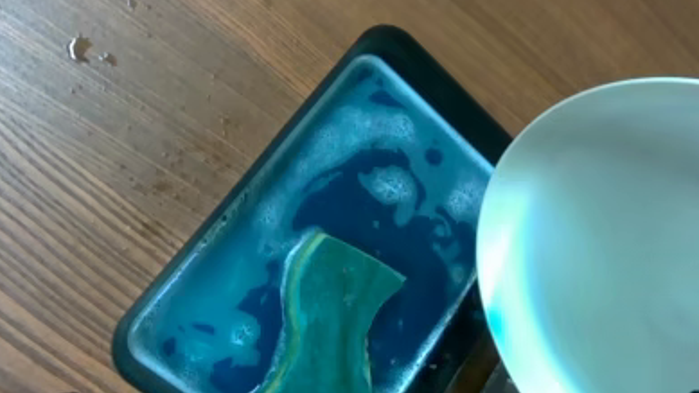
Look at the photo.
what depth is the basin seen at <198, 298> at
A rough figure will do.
The camera is 36 cm from the basin seen at <198, 298>.
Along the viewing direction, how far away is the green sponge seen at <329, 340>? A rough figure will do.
I'd say 38 cm.
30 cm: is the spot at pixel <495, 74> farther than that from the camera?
yes
